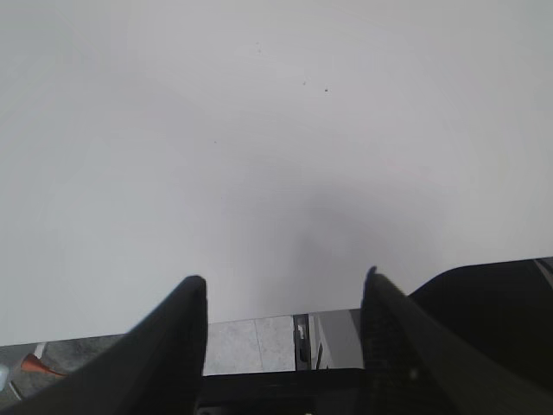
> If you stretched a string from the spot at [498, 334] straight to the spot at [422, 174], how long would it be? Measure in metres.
About 0.130 metres
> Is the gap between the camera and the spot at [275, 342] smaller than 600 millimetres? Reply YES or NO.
NO
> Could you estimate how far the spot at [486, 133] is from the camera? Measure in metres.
About 0.284 metres
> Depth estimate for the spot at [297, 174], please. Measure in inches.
About 11.3 inches
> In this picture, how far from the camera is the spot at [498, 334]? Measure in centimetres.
About 30.7 centimetres
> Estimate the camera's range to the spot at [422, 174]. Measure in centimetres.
About 28.9 centimetres
